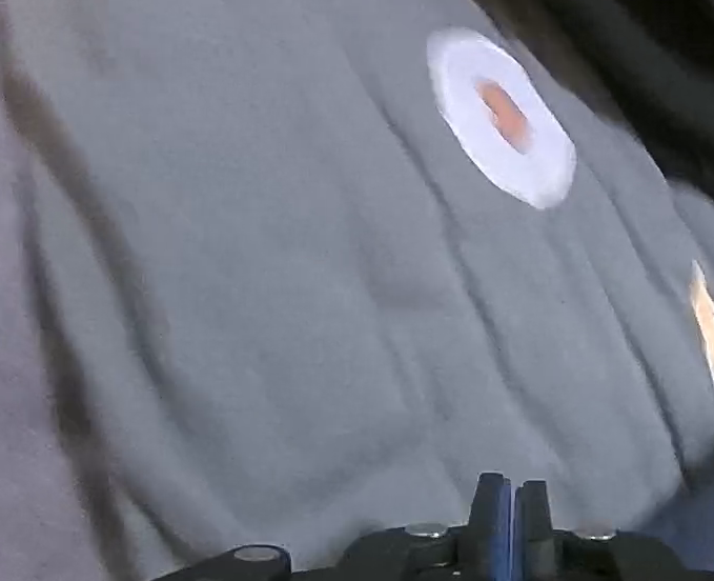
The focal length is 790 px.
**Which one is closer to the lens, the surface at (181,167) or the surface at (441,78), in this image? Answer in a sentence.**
That's the surface at (181,167).

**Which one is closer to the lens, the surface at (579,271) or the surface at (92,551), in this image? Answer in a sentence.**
That's the surface at (92,551).

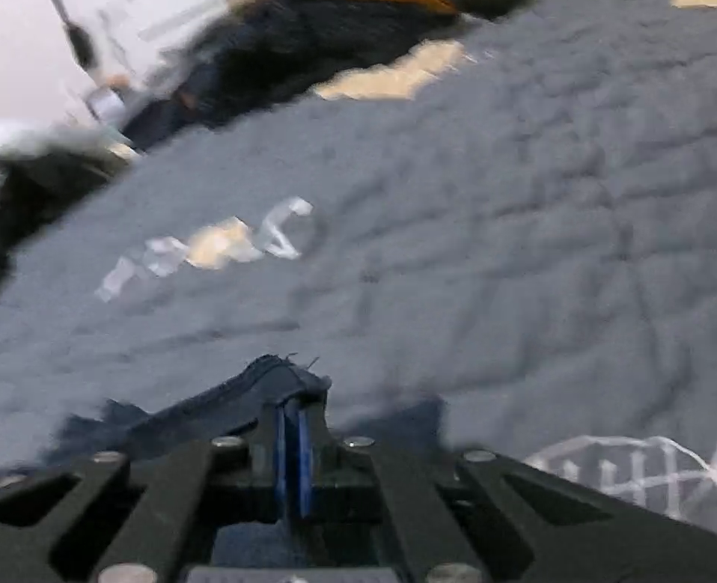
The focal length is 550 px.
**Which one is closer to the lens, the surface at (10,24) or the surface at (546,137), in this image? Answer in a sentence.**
That's the surface at (546,137).

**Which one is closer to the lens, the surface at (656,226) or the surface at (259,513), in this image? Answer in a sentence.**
That's the surface at (259,513).

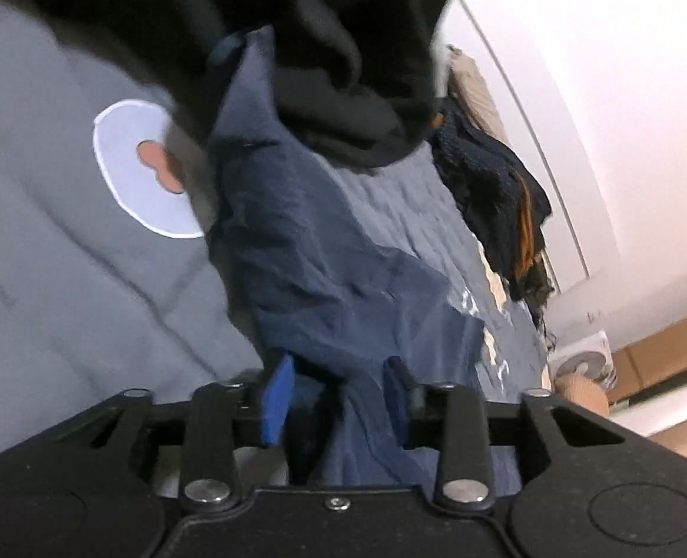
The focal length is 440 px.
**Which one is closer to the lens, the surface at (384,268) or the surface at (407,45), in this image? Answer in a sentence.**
That's the surface at (384,268).

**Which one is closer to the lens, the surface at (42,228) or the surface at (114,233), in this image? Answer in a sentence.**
That's the surface at (42,228).

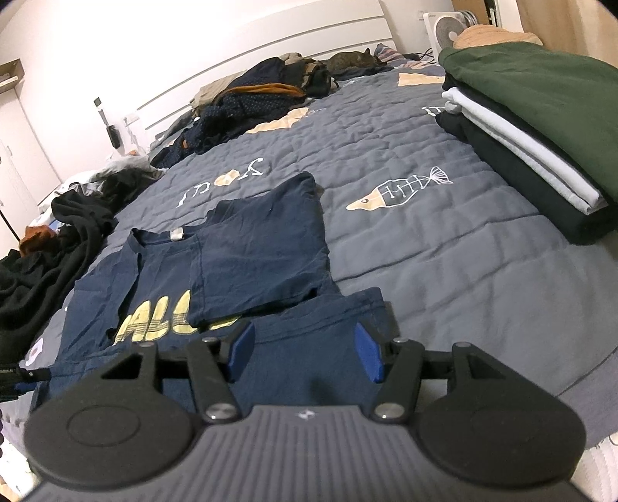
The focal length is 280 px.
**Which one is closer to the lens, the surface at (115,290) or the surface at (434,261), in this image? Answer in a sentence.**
That's the surface at (434,261).

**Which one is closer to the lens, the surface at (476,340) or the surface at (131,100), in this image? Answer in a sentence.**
That's the surface at (476,340).

